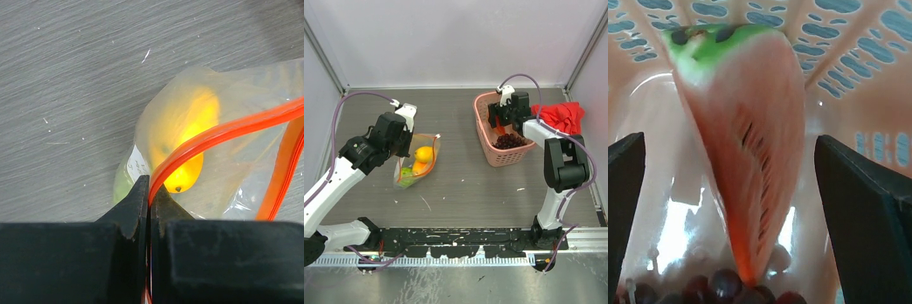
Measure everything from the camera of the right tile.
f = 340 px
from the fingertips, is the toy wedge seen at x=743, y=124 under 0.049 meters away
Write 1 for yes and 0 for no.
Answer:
1
